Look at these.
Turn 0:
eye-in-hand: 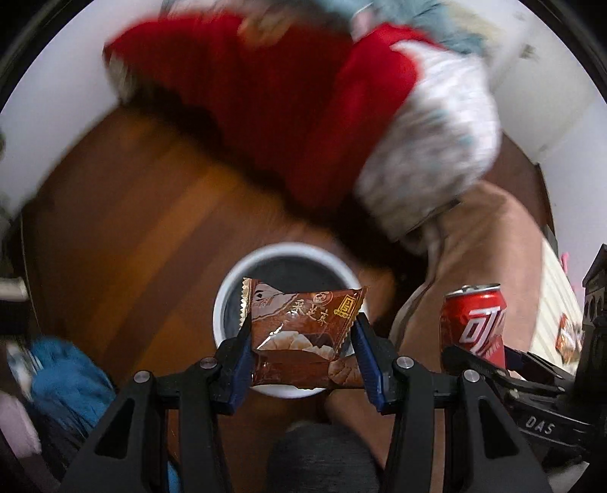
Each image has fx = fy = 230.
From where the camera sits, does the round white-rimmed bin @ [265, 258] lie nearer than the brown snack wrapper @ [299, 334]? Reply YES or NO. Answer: NO.
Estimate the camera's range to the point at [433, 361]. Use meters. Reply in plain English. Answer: 0.270 m.
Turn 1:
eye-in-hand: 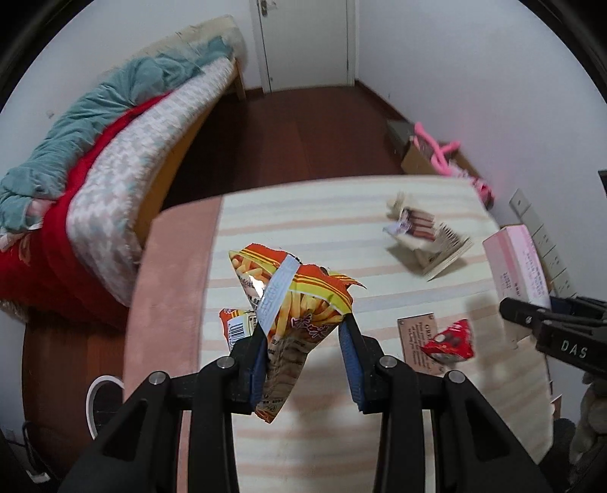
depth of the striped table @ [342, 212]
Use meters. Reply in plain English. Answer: 0.335 m or so.
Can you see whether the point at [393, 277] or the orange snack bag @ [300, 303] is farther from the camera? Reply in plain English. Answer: The point at [393, 277], it's more distant.
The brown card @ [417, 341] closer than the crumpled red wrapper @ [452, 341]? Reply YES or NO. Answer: NO.
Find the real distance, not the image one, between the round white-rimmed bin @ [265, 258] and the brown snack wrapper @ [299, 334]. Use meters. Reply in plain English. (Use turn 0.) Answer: I get 0.290 m.
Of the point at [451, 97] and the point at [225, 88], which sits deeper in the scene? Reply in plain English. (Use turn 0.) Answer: Farther: the point at [225, 88]
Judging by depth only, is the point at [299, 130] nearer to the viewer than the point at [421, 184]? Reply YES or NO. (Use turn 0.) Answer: NO.
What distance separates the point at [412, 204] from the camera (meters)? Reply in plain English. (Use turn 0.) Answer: The camera is 0.432 m from the point at [412, 204].
